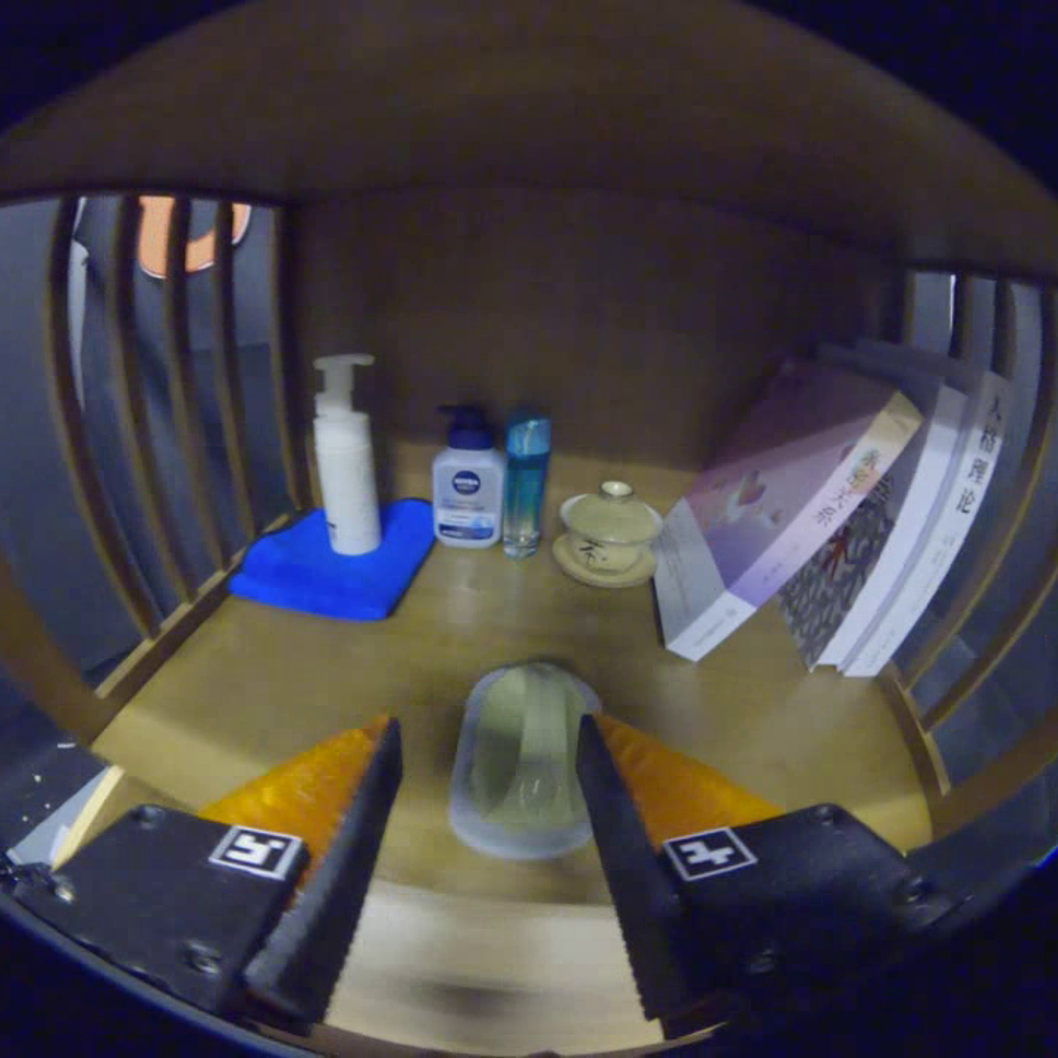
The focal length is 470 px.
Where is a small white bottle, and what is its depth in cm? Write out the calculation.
Location: (470, 465)
Edges: (432, 476), (504, 476)
Size in pixels = 504 - 432 = 72 px
Real size ~ 5.9 cm
Distance from the camera = focal length * real size / size in pixels = 470 * 5.9 / 72 = 38.5 cm
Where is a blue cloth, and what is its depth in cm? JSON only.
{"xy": [294, 575], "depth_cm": 33.3}
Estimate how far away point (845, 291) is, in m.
0.255
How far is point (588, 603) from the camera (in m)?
0.359
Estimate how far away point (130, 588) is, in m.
0.228
